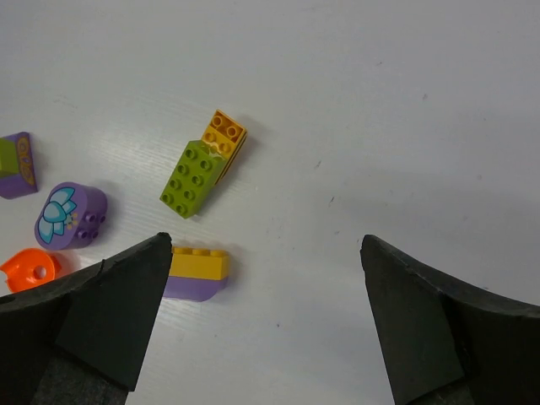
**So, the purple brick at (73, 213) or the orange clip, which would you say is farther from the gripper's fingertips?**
orange clip

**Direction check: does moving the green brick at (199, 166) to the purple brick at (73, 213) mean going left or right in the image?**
left

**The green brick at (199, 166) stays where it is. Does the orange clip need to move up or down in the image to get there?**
up

